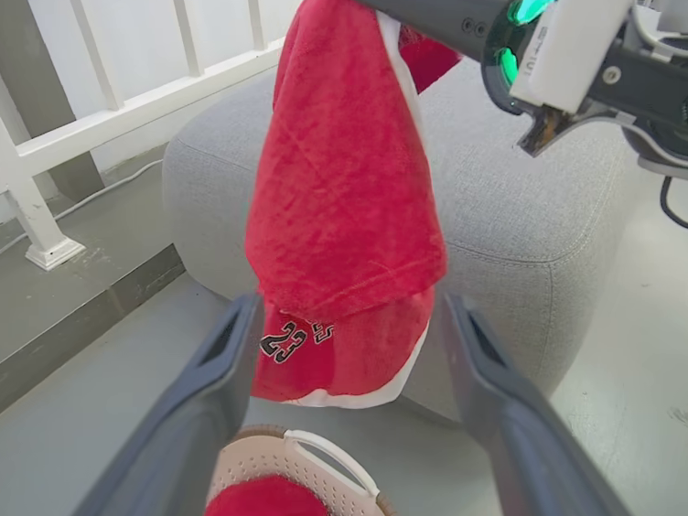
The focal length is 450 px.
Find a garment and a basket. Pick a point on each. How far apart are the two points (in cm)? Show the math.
Garment: pixel (343, 239), depth ≈ 20.7 cm
Basket: pixel (266, 451), depth ≈ 47.4 cm
Difference across the image ≈ 21.5 cm
Depth difference = 47.4 - 20.7 = 26.7 cm
Total distance = sqrt(difference across the image^2 + depth difference^2) = sqrt(21.5^2 + 26.7^2) = 34.3 cm
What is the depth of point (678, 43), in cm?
15.2
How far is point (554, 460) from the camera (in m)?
0.066
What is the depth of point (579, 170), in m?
0.466
